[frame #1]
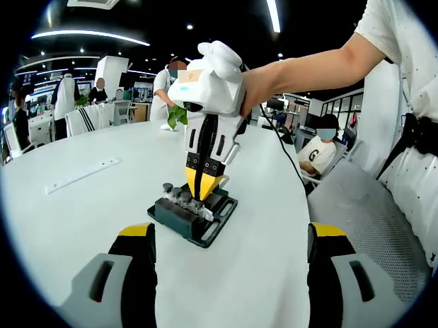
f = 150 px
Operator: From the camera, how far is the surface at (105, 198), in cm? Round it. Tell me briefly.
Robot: I'd say 26 centimeters.
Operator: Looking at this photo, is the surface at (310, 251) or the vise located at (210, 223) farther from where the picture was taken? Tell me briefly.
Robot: The vise located at (210, 223) lies farther out.
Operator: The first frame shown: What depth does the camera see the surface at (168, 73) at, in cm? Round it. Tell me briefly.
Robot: 131 centimeters or so.
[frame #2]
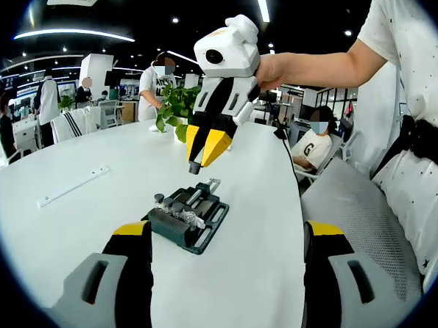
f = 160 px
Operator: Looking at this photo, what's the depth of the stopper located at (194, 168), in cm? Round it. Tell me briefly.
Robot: Maybe 19 centimeters.
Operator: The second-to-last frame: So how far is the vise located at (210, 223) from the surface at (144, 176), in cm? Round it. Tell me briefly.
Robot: roughly 23 centimeters
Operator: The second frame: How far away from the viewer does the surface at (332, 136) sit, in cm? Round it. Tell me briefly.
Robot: It's 102 centimeters away.
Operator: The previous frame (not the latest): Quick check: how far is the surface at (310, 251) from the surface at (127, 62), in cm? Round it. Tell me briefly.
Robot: Somewhere around 659 centimeters.
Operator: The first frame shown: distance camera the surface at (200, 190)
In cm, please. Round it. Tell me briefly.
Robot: About 21 centimeters.
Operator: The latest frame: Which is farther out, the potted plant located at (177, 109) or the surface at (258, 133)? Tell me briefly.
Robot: the surface at (258, 133)
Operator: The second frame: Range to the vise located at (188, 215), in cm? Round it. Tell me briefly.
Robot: Looks like 25 centimeters.
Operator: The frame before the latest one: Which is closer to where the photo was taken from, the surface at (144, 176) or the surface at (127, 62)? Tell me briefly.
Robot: It looks like the surface at (144, 176) is nearer.
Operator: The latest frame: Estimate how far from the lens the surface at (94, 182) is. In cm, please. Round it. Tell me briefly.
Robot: Looks like 34 centimeters.
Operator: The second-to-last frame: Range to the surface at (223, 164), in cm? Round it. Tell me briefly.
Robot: Somewhere near 20 centimeters.
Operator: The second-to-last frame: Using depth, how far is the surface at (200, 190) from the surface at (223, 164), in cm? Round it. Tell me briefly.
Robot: The distance is about 5 centimeters.
